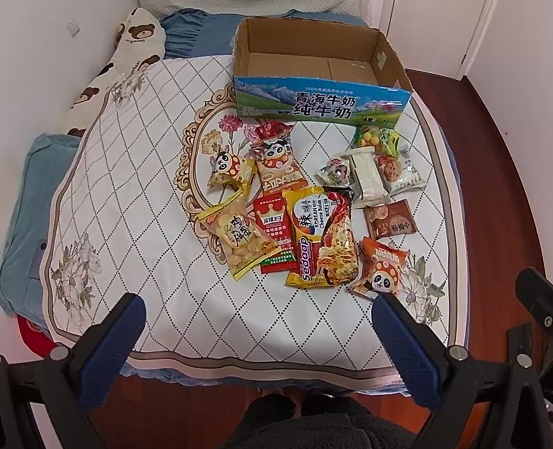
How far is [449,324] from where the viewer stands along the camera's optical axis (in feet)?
1.349

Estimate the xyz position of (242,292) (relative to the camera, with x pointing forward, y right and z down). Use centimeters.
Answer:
(44.2, -5.5, 11.2)

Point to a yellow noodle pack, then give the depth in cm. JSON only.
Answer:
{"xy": [320, 239], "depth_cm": 43.4}

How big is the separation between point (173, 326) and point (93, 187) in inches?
13.64

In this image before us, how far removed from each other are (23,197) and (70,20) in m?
0.853

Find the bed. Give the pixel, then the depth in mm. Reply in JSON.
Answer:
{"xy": [148, 188], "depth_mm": 498}

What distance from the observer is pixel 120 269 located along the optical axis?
0.447 m

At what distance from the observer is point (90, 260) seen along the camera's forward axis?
1.468 ft

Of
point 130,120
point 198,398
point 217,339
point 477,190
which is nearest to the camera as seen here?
point 217,339

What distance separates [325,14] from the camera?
51.03 inches

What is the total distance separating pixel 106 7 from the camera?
0.924 m

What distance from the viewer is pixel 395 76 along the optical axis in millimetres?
496

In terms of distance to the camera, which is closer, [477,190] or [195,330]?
[195,330]

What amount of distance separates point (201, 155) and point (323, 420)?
1.715 feet

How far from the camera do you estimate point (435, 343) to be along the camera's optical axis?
0.079m

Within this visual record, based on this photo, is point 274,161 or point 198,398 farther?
point 198,398

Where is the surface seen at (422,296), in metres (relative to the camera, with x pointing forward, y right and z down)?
(0.428, 0.262, 0.129)

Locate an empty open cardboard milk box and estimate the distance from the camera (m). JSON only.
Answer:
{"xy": [320, 69], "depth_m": 0.597}

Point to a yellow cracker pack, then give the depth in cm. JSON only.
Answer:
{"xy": [240, 234], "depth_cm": 44.9}

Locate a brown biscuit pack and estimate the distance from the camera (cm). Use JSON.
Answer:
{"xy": [390, 219], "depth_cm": 46.1}

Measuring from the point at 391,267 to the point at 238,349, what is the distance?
11.20 inches

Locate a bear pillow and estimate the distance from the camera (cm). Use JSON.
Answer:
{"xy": [131, 45], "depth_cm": 103.5}

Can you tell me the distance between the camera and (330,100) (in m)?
0.469
